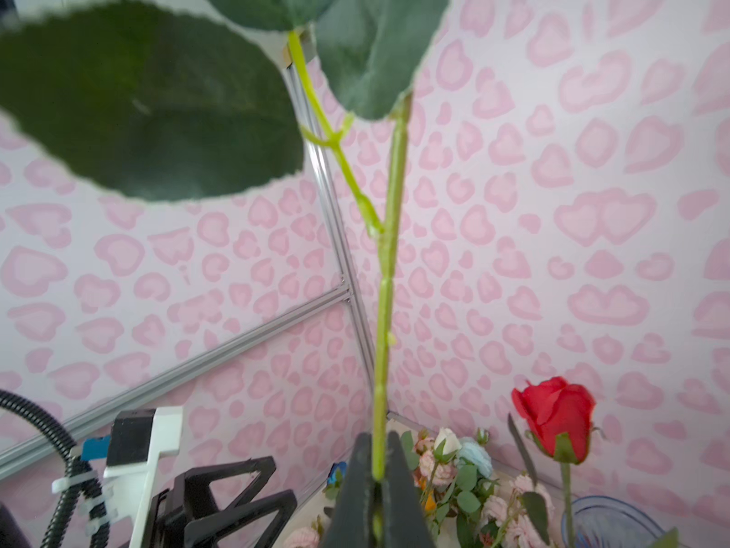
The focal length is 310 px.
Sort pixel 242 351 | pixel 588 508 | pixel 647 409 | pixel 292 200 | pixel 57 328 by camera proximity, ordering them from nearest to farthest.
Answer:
pixel 588 508, pixel 647 409, pixel 57 328, pixel 242 351, pixel 292 200

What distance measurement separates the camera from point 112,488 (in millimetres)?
230

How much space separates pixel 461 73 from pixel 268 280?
57.6 centimetres

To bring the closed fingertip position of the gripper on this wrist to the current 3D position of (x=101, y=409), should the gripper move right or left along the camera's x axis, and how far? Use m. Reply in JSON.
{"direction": "left", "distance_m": 0.454}

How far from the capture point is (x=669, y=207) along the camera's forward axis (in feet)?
1.257

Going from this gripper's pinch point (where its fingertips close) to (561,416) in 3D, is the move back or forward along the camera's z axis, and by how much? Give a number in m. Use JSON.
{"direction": "forward", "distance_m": 0.135}

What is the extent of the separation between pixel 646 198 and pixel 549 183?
0.397 feet

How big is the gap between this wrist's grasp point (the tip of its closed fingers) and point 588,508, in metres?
0.425

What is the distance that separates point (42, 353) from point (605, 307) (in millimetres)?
908

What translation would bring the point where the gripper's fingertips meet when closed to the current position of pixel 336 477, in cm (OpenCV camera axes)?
(-6.6, 38.6, 60.6)

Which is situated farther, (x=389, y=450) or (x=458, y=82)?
(x=458, y=82)

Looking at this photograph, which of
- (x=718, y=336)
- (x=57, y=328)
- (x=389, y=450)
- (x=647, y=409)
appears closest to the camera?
(x=389, y=450)

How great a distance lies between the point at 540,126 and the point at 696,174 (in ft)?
0.639

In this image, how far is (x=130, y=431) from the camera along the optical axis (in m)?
0.232

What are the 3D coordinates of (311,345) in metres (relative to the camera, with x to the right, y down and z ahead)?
(-0.144, 0.181, 0.836)

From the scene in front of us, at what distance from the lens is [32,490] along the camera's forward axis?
0.507m

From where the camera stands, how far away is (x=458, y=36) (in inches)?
20.13

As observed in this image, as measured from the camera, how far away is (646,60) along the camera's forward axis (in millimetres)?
364

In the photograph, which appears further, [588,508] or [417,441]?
[417,441]

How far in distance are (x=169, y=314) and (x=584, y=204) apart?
30.04 inches

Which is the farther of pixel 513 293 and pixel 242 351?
pixel 242 351

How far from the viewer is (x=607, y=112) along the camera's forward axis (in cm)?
40.2

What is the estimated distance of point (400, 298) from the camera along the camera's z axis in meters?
0.788

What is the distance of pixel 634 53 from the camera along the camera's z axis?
369 millimetres

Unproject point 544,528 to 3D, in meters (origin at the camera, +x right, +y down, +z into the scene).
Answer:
(0.131, 0.173, 0.216)

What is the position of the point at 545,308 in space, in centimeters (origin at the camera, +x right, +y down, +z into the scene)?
(32.0, 5.8, 53.2)

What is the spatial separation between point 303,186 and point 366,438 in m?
0.791
